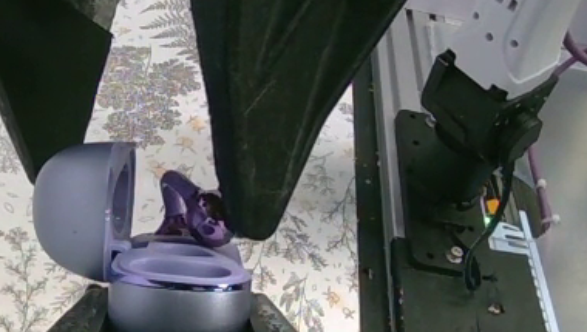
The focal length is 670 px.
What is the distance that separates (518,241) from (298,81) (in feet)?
1.704

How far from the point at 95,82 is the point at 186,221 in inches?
2.84

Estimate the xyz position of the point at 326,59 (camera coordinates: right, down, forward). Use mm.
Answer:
(6, -23, 149)

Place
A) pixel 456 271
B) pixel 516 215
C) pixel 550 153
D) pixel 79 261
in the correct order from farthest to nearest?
pixel 550 153 → pixel 516 215 → pixel 456 271 → pixel 79 261

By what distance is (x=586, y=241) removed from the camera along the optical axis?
0.640 meters

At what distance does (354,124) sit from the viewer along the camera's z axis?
0.691 meters

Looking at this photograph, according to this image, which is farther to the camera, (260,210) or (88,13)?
(88,13)

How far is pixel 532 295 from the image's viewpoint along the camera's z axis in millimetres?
574

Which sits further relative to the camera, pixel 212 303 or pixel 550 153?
pixel 550 153

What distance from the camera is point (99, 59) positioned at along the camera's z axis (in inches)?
7.69

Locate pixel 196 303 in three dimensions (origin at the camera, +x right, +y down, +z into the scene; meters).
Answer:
(-0.017, 0.024, 0.113)

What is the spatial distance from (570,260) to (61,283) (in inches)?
17.17

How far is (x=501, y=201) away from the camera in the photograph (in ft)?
1.956

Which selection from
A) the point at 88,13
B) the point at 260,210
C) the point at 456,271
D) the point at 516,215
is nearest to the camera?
the point at 260,210

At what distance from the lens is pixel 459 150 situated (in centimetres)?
58.0

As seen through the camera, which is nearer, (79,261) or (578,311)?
(79,261)

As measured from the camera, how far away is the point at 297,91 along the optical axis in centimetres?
14.3

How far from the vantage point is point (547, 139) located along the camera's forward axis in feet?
2.428

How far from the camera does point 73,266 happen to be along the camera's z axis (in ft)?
0.376

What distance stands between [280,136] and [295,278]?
1.318ft

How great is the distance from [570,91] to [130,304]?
787mm

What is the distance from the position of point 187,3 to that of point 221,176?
0.675 metres

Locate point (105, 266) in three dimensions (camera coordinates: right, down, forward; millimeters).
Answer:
(-34, 18, 116)
